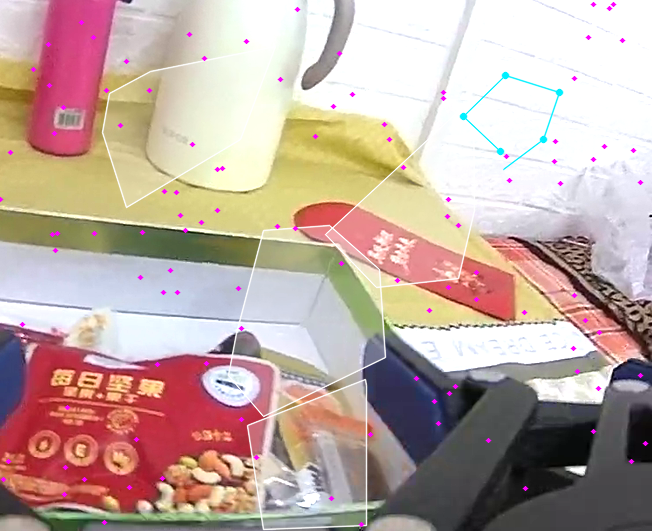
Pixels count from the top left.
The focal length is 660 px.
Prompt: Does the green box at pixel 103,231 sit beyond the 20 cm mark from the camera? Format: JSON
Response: {"value": true}

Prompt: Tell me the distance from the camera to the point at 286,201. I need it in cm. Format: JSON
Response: {"value_cm": 65.5}

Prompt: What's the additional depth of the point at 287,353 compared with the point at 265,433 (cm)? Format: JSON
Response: {"value_cm": 13.3}

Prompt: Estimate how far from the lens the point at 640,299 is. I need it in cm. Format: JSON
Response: {"value_cm": 93.0}

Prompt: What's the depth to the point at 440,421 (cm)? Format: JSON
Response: {"value_cm": 11.5}

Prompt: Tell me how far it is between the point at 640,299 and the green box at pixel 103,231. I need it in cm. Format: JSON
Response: {"value_cm": 83.4}

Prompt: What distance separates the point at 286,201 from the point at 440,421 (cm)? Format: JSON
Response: {"value_cm": 55.0}

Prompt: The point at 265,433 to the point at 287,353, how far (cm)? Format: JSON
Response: {"value_cm": 13.4}

